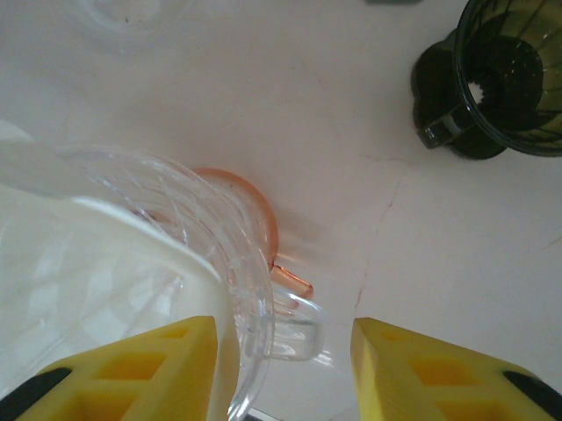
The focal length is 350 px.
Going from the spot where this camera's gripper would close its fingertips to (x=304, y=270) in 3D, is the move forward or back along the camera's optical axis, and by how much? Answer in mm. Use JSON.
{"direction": "forward", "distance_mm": 172}

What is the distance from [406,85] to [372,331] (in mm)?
225

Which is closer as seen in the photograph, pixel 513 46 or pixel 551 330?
pixel 513 46

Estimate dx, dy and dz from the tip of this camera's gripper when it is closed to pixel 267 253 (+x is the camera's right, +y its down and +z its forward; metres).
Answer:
(-0.010, -0.001, 0.170)

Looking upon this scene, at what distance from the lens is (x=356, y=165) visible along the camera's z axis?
26.0 centimetres

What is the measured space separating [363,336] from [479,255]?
0.226 meters

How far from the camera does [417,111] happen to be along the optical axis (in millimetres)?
253

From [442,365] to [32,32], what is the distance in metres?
0.332

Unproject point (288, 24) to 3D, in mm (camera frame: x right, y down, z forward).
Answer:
(7, -137, 254)

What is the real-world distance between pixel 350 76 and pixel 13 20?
25.5 cm

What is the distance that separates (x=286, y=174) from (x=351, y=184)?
0.050 meters

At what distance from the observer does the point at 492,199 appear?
26.0 centimetres

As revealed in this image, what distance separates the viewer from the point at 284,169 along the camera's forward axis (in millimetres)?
261

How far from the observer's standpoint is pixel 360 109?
0.257 m

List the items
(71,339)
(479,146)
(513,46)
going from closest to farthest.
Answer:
1. (71,339)
2. (513,46)
3. (479,146)

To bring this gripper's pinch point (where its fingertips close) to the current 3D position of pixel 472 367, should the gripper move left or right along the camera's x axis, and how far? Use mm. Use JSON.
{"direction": "right", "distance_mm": 35}

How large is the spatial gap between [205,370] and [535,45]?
0.870ft

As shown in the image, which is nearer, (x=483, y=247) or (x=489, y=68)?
(x=489, y=68)

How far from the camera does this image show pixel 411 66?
25.5cm

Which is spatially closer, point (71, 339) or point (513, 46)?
point (71, 339)

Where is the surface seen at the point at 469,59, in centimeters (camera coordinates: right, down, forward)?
(12.7, -10.1, 22.8)

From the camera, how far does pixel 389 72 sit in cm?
25.5

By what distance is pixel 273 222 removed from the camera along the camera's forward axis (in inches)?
10.38

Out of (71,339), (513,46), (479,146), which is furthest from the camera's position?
(479,146)

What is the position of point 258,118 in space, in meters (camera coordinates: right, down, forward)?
(-0.016, -0.069, 0.259)

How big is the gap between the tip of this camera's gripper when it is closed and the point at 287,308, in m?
0.179

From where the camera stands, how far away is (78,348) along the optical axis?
0.400 ft
